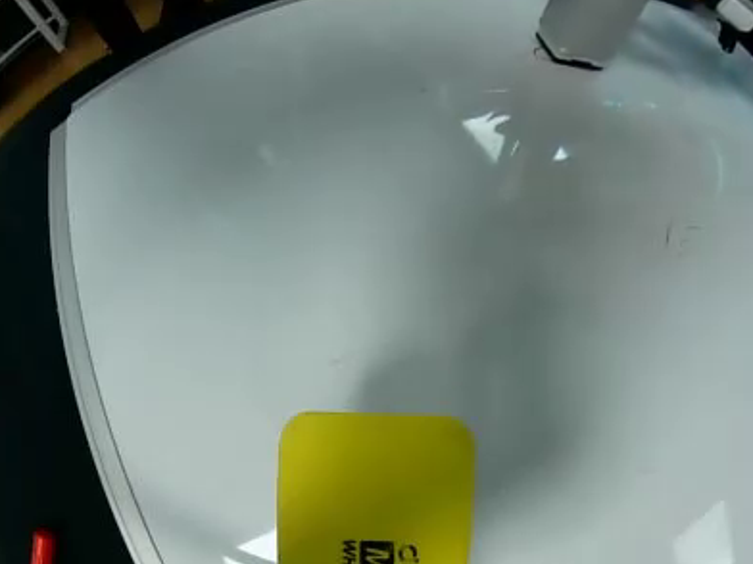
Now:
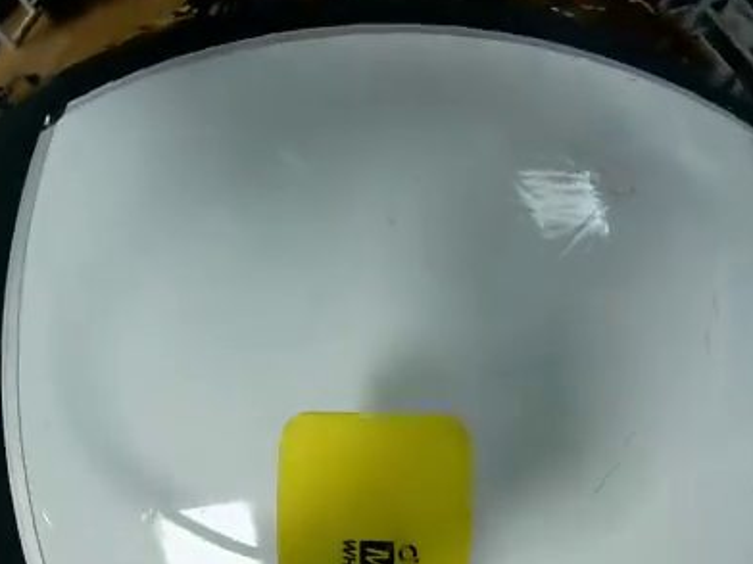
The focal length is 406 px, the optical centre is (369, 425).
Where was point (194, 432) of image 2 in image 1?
[297, 277]
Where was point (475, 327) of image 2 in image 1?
[514, 148]
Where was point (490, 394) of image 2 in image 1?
[548, 192]
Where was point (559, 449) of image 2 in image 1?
[620, 228]
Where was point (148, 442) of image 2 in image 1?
[248, 303]
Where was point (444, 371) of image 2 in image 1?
[505, 180]
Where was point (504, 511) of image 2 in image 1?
[601, 282]
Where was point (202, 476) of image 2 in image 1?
[315, 314]
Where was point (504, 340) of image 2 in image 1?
[540, 154]
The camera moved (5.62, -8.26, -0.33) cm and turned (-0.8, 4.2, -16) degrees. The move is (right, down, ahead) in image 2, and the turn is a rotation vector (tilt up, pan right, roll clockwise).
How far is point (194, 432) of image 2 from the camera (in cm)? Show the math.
Same point in image 1: (297, 277)
Lens distortion: too large to triangulate
Estimated depth ≈ 17.7 cm
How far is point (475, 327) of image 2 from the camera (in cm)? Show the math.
Same point in image 1: (514, 148)
Lens distortion: too large to triangulate
Estimated depth ≈ 18.3 cm
